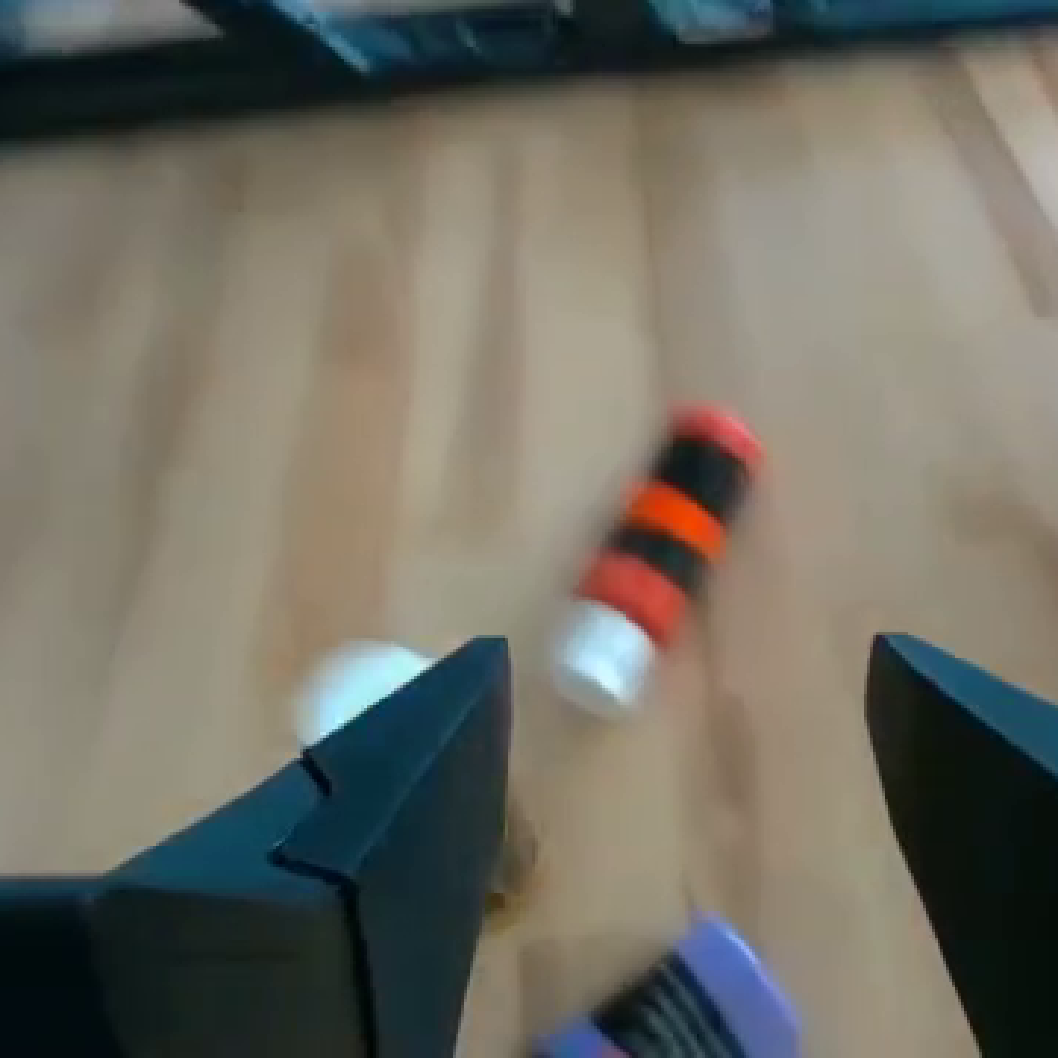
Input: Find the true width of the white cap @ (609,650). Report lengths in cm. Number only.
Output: 2.5
